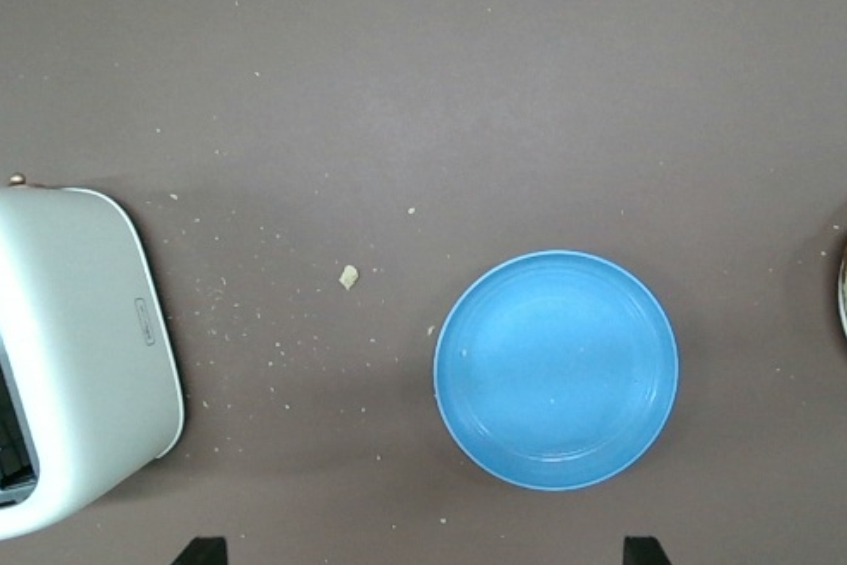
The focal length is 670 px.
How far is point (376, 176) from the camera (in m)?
0.55
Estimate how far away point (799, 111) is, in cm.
54.0
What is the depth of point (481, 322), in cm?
55.1
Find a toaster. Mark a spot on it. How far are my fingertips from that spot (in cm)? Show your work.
Where the fingertips would meet: at (428, 550), depth ≈ 16.4 cm
Toaster: at (38, 316), depth ≈ 40.2 cm
Ahead = object depth - fingertip depth = 40.2 - 16.4 = 23.8 cm
Right of the fingertips ≈ -25.2 cm
Down from the fingertips ≈ -5.1 cm
Distance = √(ahead² + right² + down²) = √(23.8² + (-25.2)² + (-5.1)²) = 35.0 cm
